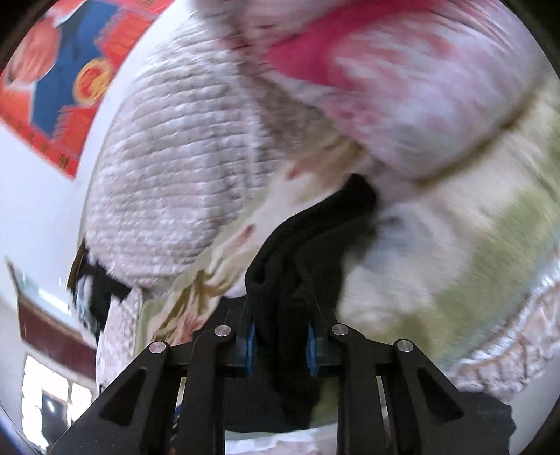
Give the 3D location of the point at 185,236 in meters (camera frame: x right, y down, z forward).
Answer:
(-0.271, 0.001, 0.588)

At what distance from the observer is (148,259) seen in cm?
63.7

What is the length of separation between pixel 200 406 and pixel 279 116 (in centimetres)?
49.8

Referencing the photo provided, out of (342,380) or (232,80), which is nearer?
(342,380)

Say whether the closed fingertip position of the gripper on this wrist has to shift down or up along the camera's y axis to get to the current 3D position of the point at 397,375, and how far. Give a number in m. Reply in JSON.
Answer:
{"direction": "down", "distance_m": 0.018}

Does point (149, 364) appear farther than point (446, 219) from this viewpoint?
No

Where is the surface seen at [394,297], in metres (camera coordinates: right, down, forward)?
(0.093, 0.050, 0.152)

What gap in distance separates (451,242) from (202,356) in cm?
17.8

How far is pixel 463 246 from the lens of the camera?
11.9cm

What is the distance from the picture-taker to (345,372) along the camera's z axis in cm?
6.3

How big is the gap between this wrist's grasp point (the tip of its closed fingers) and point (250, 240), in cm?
27.8

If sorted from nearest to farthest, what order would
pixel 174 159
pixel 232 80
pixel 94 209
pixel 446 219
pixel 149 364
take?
pixel 149 364 < pixel 446 219 < pixel 232 80 < pixel 174 159 < pixel 94 209

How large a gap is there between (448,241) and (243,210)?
0.47m

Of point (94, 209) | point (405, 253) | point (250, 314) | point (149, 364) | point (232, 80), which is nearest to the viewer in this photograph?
point (149, 364)

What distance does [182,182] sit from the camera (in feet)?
1.69

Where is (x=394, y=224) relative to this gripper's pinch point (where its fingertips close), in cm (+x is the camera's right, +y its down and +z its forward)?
(10.7, -4.7, 5.5)

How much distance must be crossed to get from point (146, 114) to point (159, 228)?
340mm

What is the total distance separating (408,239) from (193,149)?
0.48m

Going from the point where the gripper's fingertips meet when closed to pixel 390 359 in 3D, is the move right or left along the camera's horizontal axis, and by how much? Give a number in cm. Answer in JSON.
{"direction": "right", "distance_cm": 4.4}

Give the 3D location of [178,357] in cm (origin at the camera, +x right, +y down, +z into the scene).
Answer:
(-4.2, 5.0, 7.2)

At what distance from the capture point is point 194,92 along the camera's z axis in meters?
0.38

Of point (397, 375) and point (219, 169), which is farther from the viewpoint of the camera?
point (219, 169)

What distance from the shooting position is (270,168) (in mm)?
492

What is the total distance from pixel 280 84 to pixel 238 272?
15.38 inches

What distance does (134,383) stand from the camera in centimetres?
5.2

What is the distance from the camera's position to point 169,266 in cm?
64.6

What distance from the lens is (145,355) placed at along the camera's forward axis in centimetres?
6.5
